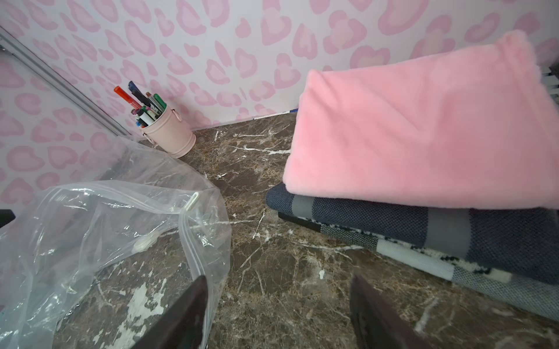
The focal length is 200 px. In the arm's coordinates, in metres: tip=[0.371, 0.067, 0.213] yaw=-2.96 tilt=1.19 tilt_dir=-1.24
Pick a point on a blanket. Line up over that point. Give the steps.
Blanket: pixel (437, 130)
Going straight down, the gripper lands at: (336, 326)
Gap right in the picture ≈ 0.142 m
Gap up in the picture ≈ 0.137 m
Picture right, in the arm's axes = (cos(yaw), sin(yaw)) = (cos(-2.96), sin(-2.96)) = (-0.984, -0.181)
Picture up, in the arm's axes = (-sin(yaw), cos(yaw)) = (0.181, -0.984)
Move = gap right * picture right + gap up * picture up = 0.142 * (-0.984, -0.181) + 0.137 * (0.181, -0.984) = (-0.115, -0.161) m
Goal = tip + move = (0.371, 0.067) + (-0.115, -0.161) = (0.256, -0.094) m
Length of the move = sqrt((-0.115)^2 + (-0.161)^2) = 0.198 m
Lined up before moving (within 0.02 m)? 0.198 >= 0.02, so no
